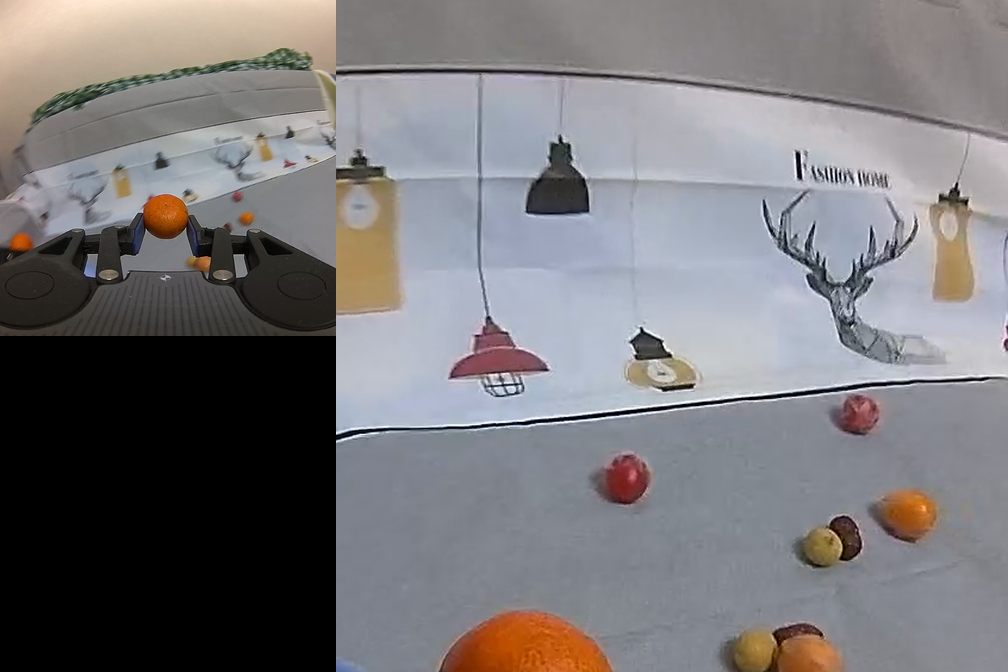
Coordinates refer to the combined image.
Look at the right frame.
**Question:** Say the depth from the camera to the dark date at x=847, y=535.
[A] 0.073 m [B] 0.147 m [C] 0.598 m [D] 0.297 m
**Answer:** C

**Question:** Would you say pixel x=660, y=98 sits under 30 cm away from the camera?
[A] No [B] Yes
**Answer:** A

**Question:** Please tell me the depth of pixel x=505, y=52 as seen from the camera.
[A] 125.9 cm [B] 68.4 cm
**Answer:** B

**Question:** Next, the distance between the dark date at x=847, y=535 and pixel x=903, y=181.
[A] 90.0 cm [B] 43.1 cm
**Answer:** B

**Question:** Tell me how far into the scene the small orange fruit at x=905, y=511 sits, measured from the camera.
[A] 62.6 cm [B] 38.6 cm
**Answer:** A

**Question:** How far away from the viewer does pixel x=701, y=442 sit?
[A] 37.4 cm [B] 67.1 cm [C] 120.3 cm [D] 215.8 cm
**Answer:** B

